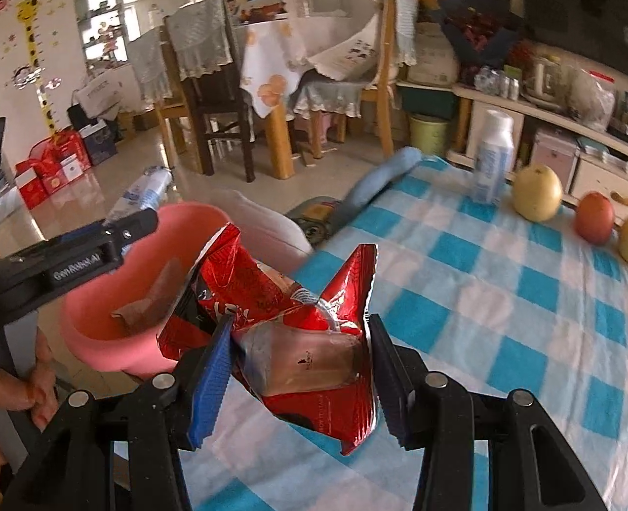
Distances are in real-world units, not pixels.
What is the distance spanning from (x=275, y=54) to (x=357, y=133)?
0.924 m

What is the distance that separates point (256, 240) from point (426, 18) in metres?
1.581

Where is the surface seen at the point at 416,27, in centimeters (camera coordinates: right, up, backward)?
(53.1, 113.8, -115.4)

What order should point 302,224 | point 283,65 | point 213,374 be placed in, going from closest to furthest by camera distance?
point 213,374, point 302,224, point 283,65

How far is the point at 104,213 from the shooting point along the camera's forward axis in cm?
151.8

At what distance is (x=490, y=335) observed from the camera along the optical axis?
0.784ft

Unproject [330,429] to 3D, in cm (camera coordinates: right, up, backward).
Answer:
(0.6, -6.0, -9.2)

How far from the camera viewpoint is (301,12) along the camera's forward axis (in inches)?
38.93

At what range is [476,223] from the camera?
0.365 metres

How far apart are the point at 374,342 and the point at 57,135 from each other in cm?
334.7

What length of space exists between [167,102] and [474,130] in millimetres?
1692

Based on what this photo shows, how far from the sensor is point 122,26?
2497mm

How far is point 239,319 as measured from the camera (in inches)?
4.48

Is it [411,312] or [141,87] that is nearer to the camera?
[411,312]

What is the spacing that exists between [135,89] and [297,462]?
11.736 feet

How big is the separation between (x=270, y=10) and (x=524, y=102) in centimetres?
140.5

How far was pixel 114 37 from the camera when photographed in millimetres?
2487

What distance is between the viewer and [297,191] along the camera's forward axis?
4.522 ft

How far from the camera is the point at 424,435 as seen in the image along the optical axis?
6.4 centimetres

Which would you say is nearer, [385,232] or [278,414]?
[278,414]

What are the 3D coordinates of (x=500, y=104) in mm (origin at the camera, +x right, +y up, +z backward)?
(809, 637, -1009)

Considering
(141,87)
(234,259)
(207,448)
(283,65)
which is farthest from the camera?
(141,87)
